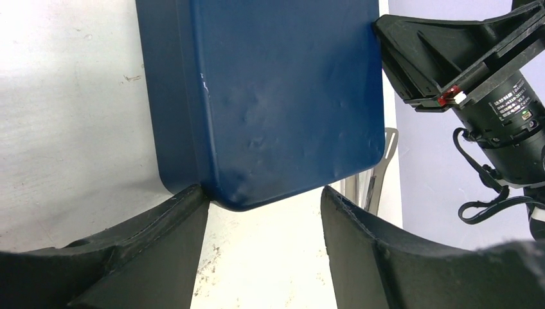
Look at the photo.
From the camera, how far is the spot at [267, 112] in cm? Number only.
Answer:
16.6
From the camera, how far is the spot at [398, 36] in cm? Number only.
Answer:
22.9
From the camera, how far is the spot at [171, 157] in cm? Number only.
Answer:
16.6
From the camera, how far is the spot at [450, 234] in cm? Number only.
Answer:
61.6
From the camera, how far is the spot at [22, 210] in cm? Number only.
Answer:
12.7
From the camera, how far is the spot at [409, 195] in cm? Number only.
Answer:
64.6
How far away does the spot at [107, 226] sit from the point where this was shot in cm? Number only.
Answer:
15.5
